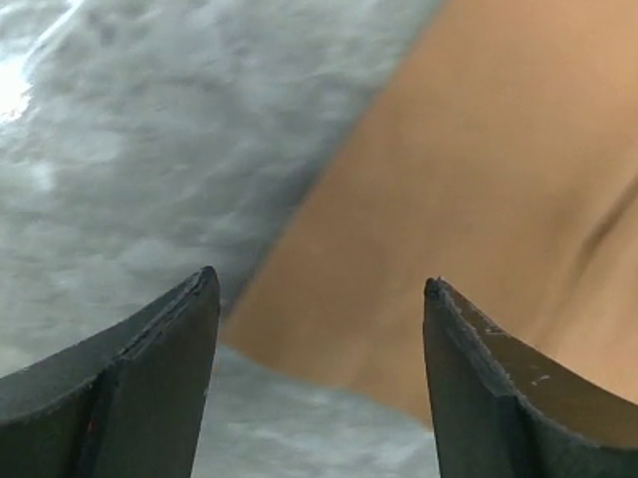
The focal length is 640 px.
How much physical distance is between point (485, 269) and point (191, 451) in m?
0.123

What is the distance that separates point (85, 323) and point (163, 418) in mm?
85

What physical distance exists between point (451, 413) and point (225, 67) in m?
0.104

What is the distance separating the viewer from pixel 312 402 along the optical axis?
8.57 inches

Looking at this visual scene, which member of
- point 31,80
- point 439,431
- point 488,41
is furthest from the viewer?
point 488,41

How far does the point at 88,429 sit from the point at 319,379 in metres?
0.139

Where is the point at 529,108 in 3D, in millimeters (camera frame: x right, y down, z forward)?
(66, -41, 195)

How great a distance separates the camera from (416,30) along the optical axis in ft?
0.576

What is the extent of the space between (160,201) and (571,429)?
0.134 metres

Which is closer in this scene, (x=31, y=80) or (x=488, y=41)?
(x=31, y=80)

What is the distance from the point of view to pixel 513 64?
18.8 centimetres

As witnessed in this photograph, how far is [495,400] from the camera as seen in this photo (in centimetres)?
8.1

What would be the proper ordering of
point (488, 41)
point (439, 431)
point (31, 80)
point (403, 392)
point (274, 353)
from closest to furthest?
1. point (439, 431)
2. point (31, 80)
3. point (488, 41)
4. point (274, 353)
5. point (403, 392)

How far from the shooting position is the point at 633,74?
0.201 metres

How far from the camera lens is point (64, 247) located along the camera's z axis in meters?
0.174

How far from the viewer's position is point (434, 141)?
19.1 cm

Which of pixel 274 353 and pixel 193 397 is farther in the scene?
pixel 274 353

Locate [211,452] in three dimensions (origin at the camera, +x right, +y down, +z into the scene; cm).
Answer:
(-3.5, 7.0, 21.4)

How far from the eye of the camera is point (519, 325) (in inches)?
9.03

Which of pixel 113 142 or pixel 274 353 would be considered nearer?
pixel 113 142

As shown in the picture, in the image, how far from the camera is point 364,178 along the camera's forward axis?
0.622ft

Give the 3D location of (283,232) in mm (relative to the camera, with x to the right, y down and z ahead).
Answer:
(-10, -2, 189)

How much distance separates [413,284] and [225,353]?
6.4 cm
